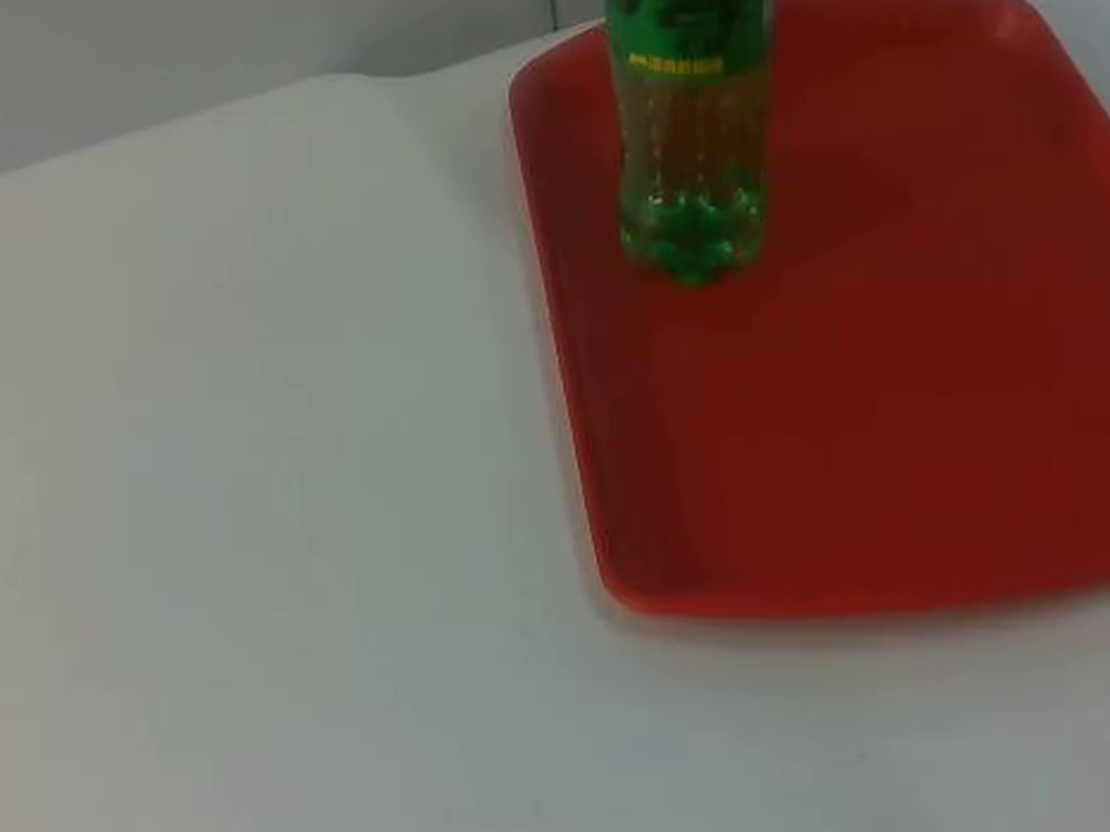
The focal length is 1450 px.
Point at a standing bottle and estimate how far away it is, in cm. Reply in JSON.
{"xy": [692, 122], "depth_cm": 55.4}
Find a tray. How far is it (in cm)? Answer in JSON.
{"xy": [956, 407], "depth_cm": 55.3}
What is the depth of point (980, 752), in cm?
45.8
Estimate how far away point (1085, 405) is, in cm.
54.8
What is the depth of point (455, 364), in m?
0.594
